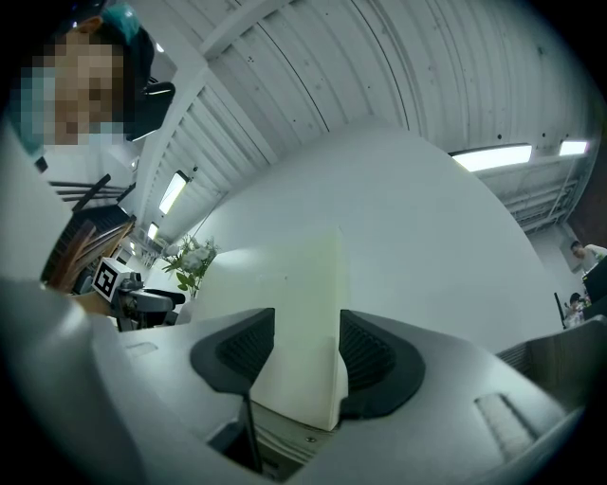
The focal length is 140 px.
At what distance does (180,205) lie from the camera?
2.115 m

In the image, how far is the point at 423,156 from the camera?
343 millimetres

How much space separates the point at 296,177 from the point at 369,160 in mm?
387

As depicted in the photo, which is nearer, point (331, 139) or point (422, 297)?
point (422, 297)

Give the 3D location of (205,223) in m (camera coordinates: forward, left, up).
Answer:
(1.384, 1.127, 0.193)

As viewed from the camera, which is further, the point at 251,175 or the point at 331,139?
the point at 251,175

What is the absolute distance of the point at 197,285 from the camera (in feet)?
1.176

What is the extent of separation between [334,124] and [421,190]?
1.258 m

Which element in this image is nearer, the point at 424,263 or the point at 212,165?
the point at 424,263

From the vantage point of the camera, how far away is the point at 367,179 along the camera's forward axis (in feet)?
1.346

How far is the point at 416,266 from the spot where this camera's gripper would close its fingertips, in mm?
210

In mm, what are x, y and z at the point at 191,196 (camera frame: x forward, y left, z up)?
(1949, 1936, 734)

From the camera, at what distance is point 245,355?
2.44 inches

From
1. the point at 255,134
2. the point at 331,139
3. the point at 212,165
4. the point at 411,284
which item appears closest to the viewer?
the point at 411,284

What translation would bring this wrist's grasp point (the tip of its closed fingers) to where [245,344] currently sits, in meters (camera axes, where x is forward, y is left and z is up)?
(-0.044, 0.026, -0.003)

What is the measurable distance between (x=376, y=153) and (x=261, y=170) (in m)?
1.270

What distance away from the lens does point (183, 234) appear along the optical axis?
2197 mm

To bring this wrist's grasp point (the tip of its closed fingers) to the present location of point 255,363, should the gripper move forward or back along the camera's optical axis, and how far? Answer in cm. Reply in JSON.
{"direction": "back", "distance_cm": 3.7}

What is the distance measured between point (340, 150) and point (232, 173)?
1.512 m

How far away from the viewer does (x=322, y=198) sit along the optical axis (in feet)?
1.539

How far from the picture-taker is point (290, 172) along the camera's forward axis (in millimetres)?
837

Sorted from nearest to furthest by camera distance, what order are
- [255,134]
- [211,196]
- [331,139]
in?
[331,139]
[255,134]
[211,196]

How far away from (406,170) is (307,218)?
33.2 cm

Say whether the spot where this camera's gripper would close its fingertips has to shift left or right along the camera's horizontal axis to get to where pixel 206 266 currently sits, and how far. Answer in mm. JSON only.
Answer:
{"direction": "left", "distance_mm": 308}

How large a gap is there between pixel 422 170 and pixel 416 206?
156mm

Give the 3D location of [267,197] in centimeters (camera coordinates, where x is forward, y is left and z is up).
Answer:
(75.7, 21.7, 23.8)

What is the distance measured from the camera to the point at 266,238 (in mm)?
494
